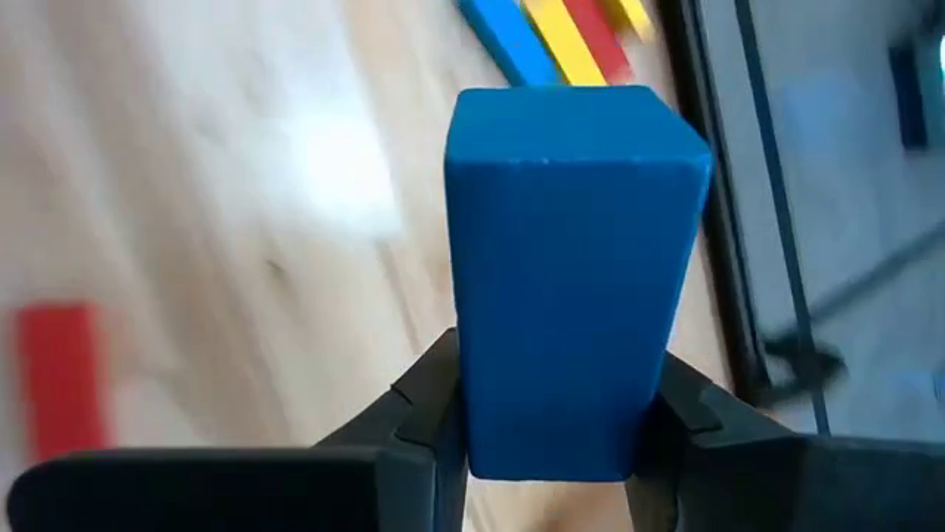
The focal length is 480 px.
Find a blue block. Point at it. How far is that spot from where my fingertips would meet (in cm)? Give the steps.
Where the fingertips would meet: pixel (524, 350), depth ~ 10.9 cm
Blue block: pixel (575, 281), depth ~ 6.3 cm
Forward = object depth - fingertip depth = 6.3 - 10.9 = -4.6 cm
Right of the fingertips ~ 0.2 cm
Down from the fingertips ~ -1.7 cm
Distance = sqrt(forward**2 + right**2 + down**2) = sqrt((-4.6)**2 + 0.2**2 + (-1.7)**2) = 4.9 cm
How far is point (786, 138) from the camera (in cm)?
43.6
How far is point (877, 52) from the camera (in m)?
0.506
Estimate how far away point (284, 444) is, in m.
0.251
